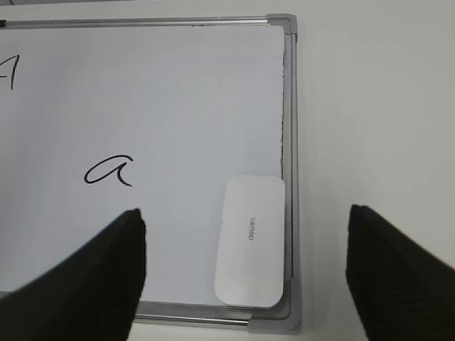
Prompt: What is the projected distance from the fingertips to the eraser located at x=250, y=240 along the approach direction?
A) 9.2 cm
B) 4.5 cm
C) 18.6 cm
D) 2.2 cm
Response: C)

